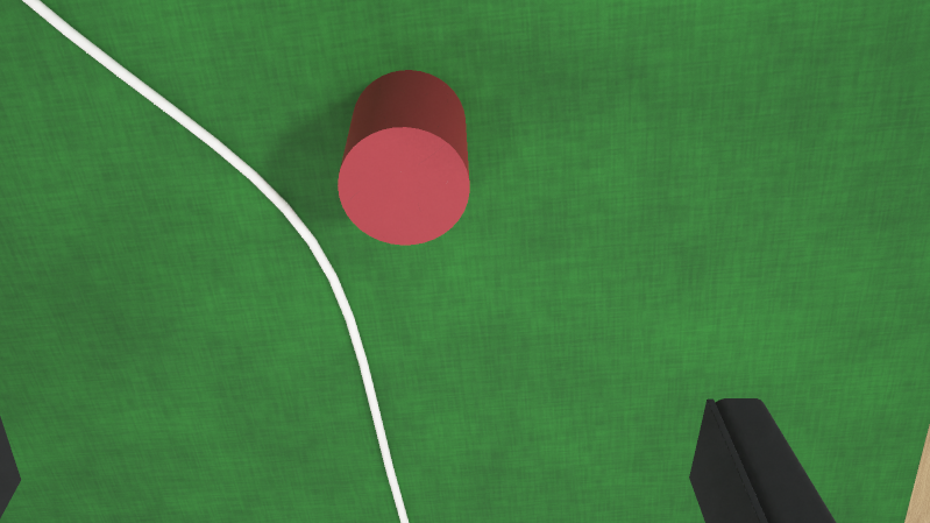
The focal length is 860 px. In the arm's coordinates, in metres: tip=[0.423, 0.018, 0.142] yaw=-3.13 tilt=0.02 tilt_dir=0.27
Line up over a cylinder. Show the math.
Cylinder: pixel (405, 160)
Spot straight below the gripper: (407, 10)
Offset right in the image ≈ 0.001 m
Offset up in the image ≈ -0.036 m
Image right, in the arm's axes = (cos(yaw), sin(yaw)) = (cos(-3.13), sin(-3.13)) = (-1.000, -0.012)
Image up, in the arm's axes = (-sin(yaw), cos(yaw)) = (0.012, -1.000)
Move = offset right × image right + offset up × image up = 0.001 × (-1.000, -0.012) + (-0.036) × (0.012, -1.000) = (-0.001, 0.036) m
New position = tip + move = (0.423, 0.018) + (-0.001, 0.036) = (0.422, 0.054) m
Distance to move = √((-0.001)² + 0.036²) = 0.036 m
Lined up before moving (within 0.02 m)? 0.036 ≥ 0.02, so no
